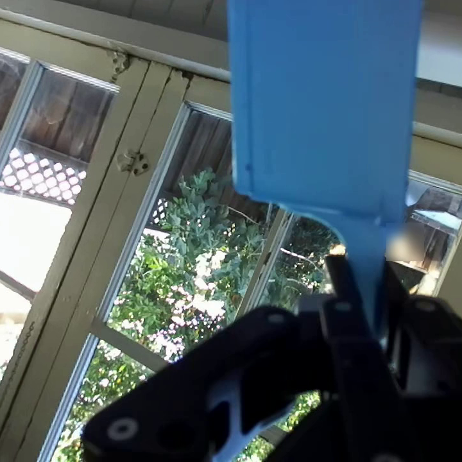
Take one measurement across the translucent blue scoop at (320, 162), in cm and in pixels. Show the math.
Actual size ~ 5.2 cm
Edges: (234, 162), (408, 162)
Size in the image = 408 - 234 = 174 px
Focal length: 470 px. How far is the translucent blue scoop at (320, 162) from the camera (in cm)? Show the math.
Distance from the camera = focal length * actual size / size in the image = 470 * 5.2 / 174 = 14.0 cm
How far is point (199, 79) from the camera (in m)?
0.81
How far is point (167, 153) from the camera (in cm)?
81.3
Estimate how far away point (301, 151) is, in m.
0.14
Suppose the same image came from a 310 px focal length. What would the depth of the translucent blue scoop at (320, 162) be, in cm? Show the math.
Distance from the camera = focal length * actual size / size in the image = 310 * 5.2 / 174 = 9.3 cm
